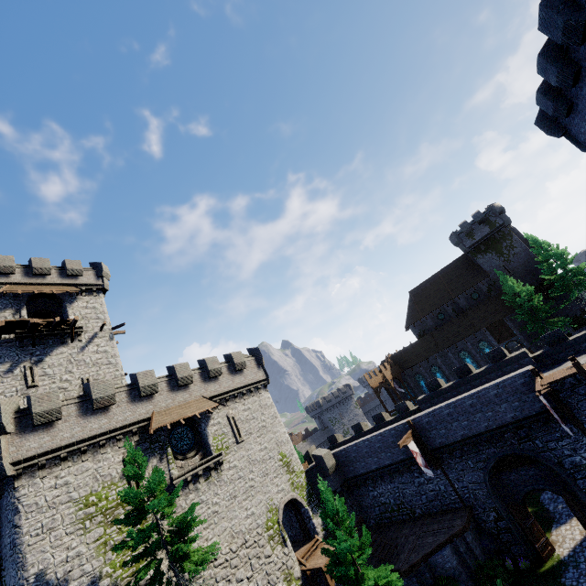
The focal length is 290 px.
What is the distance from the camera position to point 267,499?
23766 mm

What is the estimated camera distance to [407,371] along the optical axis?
1950 inches

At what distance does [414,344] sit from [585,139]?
38323 millimetres

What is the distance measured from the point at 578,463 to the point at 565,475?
111 centimetres

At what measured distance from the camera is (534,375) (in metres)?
19.5

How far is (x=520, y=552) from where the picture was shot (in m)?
20.5

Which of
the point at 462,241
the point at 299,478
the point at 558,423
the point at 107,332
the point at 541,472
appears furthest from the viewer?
the point at 462,241

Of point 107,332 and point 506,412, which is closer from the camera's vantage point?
point 506,412

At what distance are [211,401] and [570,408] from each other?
2548cm

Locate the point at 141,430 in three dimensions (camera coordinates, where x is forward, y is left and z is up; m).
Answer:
(20.86, 10.79, -9.81)

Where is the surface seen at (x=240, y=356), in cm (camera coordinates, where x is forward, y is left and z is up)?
(2958, 531, -642)

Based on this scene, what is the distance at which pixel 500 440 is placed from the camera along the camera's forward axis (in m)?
21.2

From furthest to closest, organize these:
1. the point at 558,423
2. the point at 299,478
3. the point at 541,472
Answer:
1. the point at 299,478
2. the point at 541,472
3. the point at 558,423

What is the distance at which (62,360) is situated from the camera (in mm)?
25047

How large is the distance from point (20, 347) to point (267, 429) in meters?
21.7

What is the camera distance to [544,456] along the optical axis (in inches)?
776

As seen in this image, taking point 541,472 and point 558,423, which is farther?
point 541,472

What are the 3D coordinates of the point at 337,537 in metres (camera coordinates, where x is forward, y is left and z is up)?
(16.58, -2.51, -13.81)

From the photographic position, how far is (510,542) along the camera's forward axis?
68.5ft

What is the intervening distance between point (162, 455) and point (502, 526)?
24966mm

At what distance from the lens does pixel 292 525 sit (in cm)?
2648

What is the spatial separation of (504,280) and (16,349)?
52078mm

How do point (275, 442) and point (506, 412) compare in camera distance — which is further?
point (275, 442)
